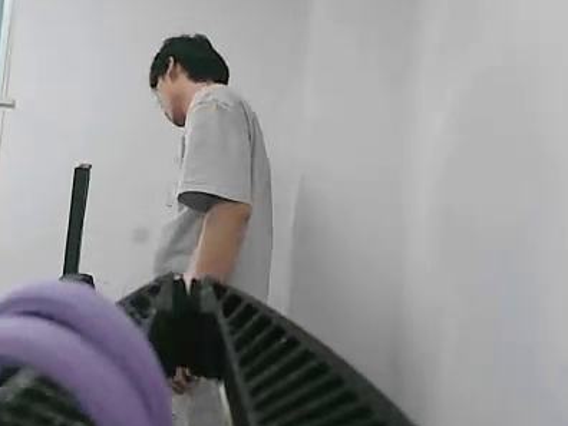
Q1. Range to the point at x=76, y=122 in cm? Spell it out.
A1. two hundred twenty-one centimetres

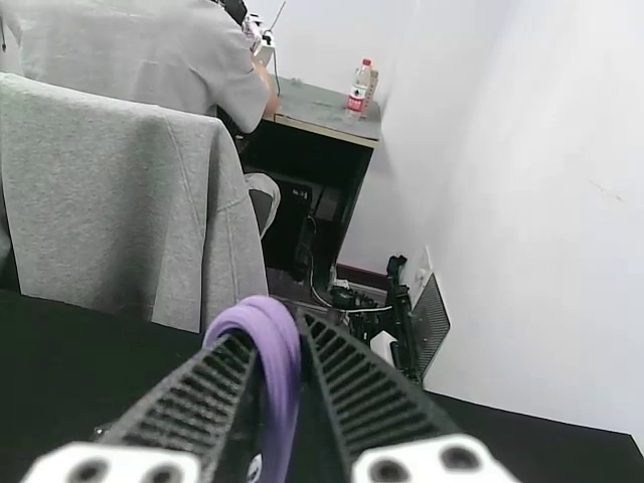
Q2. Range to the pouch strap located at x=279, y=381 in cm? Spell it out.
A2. twelve centimetres

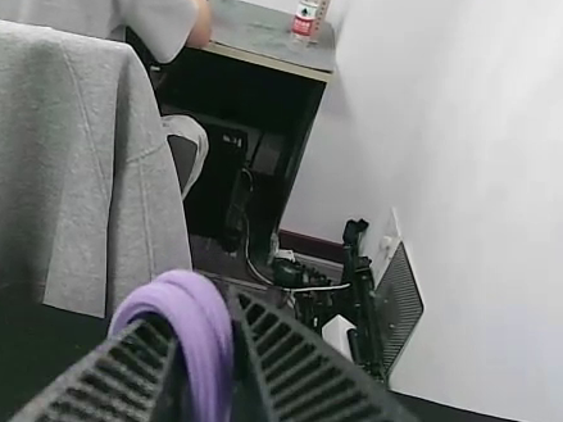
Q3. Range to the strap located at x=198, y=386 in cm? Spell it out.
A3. eleven centimetres

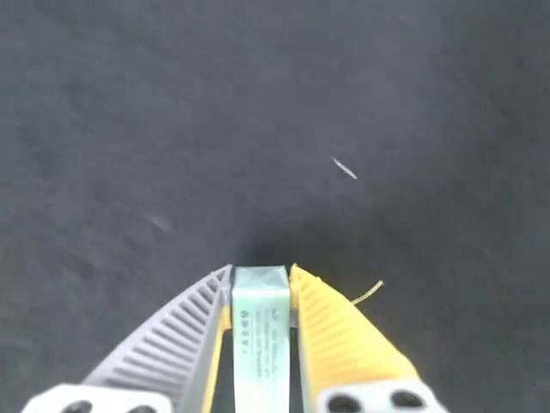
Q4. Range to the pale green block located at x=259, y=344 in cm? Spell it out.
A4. thirteen centimetres

